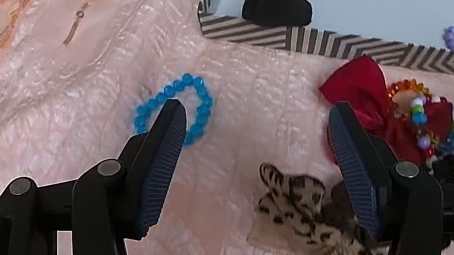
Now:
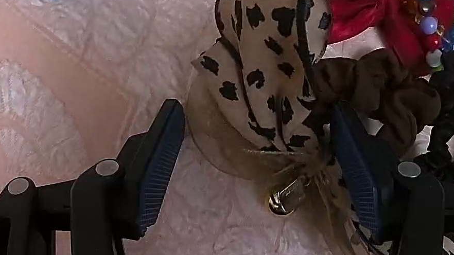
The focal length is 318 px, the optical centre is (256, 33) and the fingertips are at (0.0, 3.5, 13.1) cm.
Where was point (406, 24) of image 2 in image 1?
[409, 141]
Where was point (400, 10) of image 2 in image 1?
[405, 131]
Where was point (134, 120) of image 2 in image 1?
[232, 227]
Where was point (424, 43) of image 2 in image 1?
[423, 154]
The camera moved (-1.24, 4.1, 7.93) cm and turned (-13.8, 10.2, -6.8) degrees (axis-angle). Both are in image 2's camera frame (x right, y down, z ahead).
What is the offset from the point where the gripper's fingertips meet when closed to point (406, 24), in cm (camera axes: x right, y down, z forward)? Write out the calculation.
Match in image 1: (409, 141)
Lens distortion: too large to triangulate
Depth ≈ 14.6 cm
Right of the camera ≈ 7.5 cm
Down from the camera ≈ -0.5 cm
Offset = (right, down, depth) - fingertips = (7.5, -0.5, 14.6) - (0.0, 3.5, 13.1) = (7.5, -4.0, 1.5) cm
Between the fingers? no
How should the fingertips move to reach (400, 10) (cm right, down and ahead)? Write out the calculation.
Match in image 1: (405, 131)
Lens distortion: too large to triangulate
Depth ≈ 14.9 cm
Right of the camera ≈ 7.3 cm
Down from the camera ≈ -1.2 cm
Offset = (right, down, depth) - fingertips = (7.3, -1.2, 14.9) - (0.0, 3.5, 13.1) = (7.3, -4.7, 1.8) cm
Between the fingers? no
